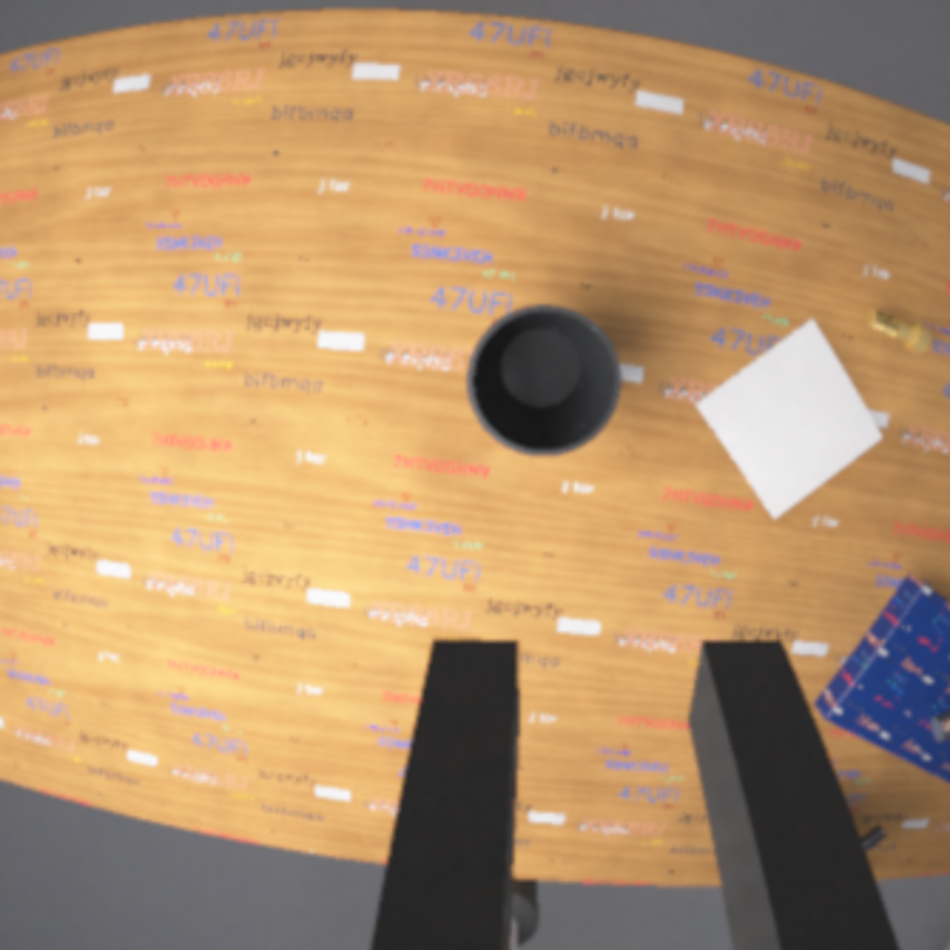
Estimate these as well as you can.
Input: I need the offset from my fingertips to the box @ x=931, y=681 along my own left/right, up/down and forward/back axes. Answer in centimeters.
Output: right: 27.1 cm, down: 24.1 cm, forward: 26.7 cm
Input: Could you work out how far sideways the hand needs to shift to line up with the tile @ x=792, y=419? Answer in centimeters.
Output: right: 14.0 cm
Input: How would you describe where the surface at x=223, y=52 is, relative to the fingers, on all three gripper axes? Answer in centimeters.
Output: left: 21.0 cm, up: 17.7 cm, forward: 35.1 cm
